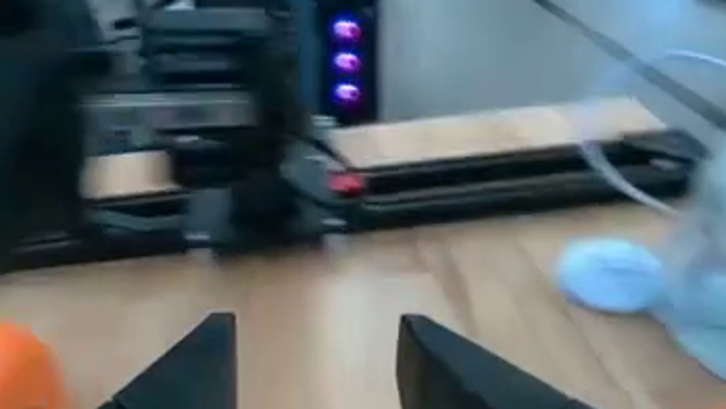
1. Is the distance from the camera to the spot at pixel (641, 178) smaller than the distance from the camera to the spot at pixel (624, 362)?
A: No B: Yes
A
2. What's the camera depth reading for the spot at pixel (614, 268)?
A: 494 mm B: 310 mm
A
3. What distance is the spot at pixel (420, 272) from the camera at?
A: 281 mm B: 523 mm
B
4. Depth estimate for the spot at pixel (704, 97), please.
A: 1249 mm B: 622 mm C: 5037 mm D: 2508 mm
D
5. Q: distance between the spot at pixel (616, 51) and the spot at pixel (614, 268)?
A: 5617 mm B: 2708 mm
B
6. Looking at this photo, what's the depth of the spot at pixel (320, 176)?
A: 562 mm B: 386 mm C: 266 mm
A
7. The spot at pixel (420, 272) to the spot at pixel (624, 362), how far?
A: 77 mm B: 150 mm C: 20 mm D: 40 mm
B
